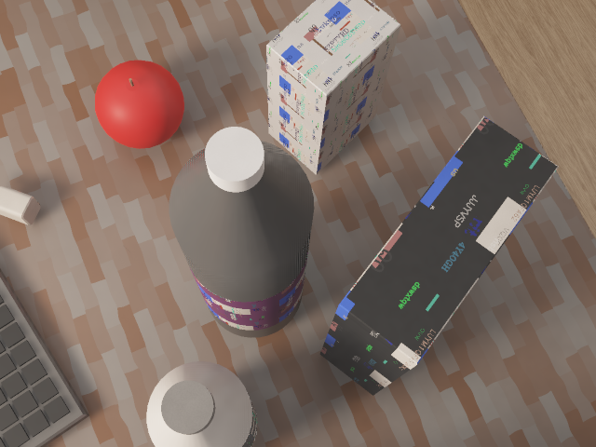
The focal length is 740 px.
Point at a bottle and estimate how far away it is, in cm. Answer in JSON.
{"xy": [198, 409], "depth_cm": 42.6}
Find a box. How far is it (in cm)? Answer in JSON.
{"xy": [328, 76], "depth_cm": 55.9}
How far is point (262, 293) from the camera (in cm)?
49.4
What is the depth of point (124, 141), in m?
0.669
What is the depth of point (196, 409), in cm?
42.6
